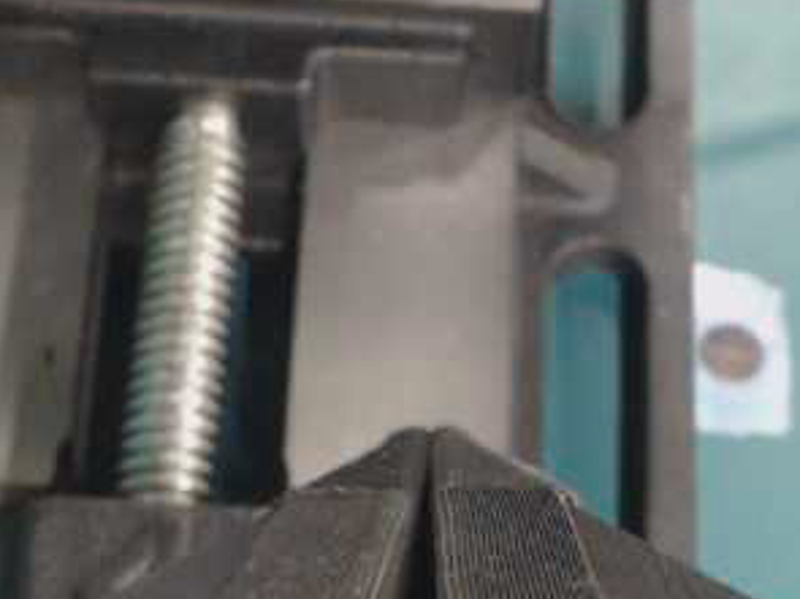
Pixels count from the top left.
Question: For my lab report, what is the width of the silver screw? Give it in centimeters.
Answer: ~1.2 centimetres.

